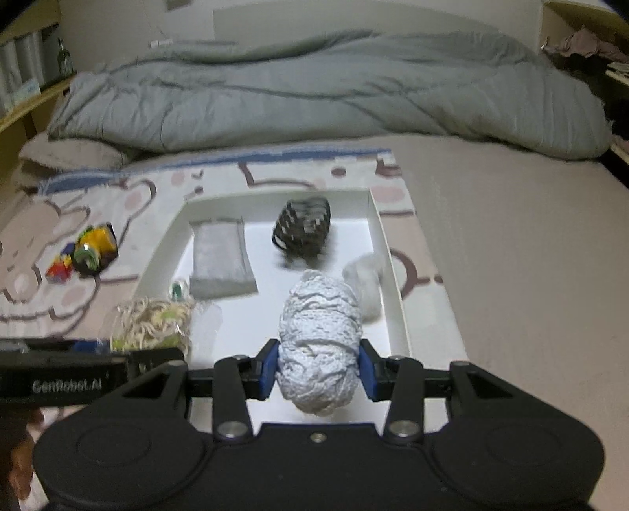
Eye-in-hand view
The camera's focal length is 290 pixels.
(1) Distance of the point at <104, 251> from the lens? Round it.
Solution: Estimated at 37 cm.
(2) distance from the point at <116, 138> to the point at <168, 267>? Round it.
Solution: They're about 55 cm apart.
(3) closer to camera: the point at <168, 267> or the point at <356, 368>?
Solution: Going with the point at <356, 368>.
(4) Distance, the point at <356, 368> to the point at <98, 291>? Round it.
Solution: About 39 cm apart.
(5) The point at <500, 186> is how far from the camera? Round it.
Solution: Roughly 48 cm.
